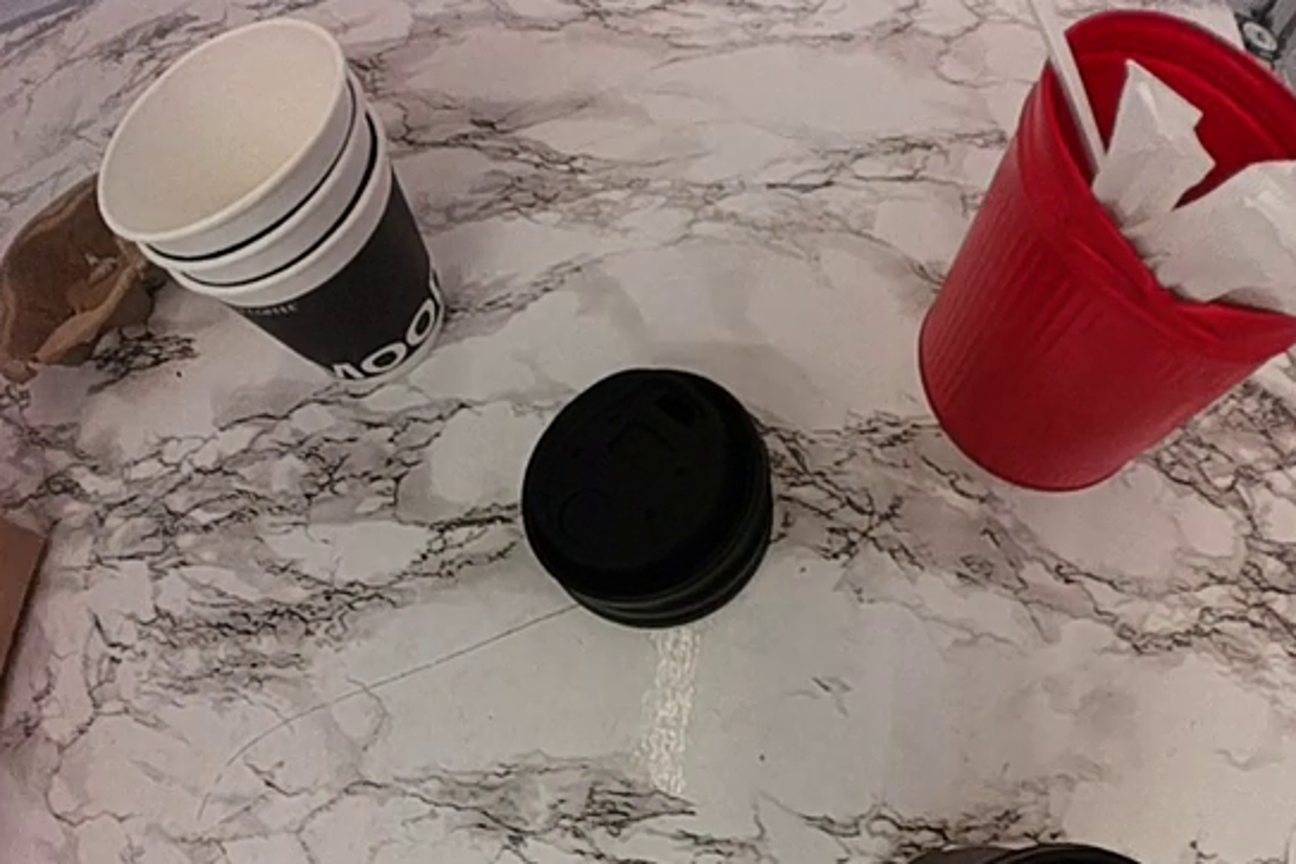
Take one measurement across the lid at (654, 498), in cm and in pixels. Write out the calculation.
Actual size ≈ 8.4 cm
Edges: (523, 498), (769, 498)
Size in pixels = 769 - 523 = 246 px
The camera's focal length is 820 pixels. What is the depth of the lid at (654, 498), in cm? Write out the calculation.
Depth = focal length · actual size / size in pixels = 820 · 8.4 / 246 = 28.0 cm
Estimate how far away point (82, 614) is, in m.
0.318
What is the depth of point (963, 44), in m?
0.357
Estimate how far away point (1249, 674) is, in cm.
28.4
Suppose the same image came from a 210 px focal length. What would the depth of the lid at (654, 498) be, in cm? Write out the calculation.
Depth = focal length · actual size / size in pixels = 210 · 8.4 / 246 = 7.2 cm
